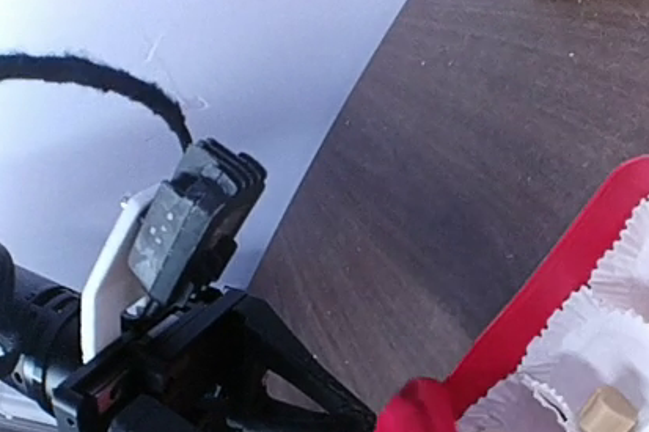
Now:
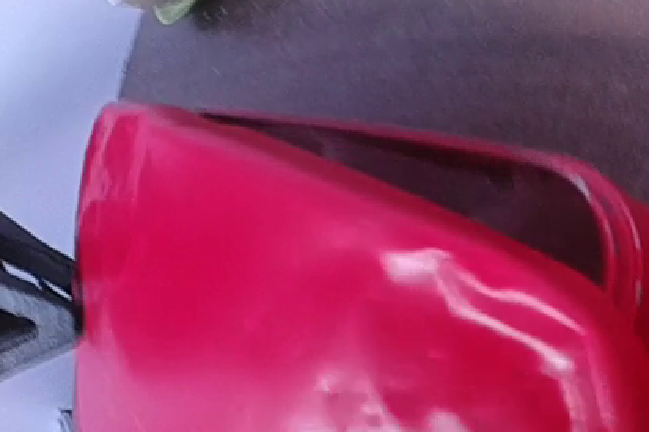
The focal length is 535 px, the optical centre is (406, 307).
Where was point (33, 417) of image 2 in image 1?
hidden
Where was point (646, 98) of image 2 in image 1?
out of view
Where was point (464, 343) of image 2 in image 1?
out of view
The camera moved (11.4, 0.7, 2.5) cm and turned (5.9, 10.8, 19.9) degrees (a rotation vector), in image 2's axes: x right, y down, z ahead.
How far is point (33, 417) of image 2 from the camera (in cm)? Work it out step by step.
In image 1: hidden, so can't triangulate
Depth ≈ 57.4 cm
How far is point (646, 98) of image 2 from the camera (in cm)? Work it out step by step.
In image 1: out of view, so can't triangulate
Depth ≈ 12.6 cm
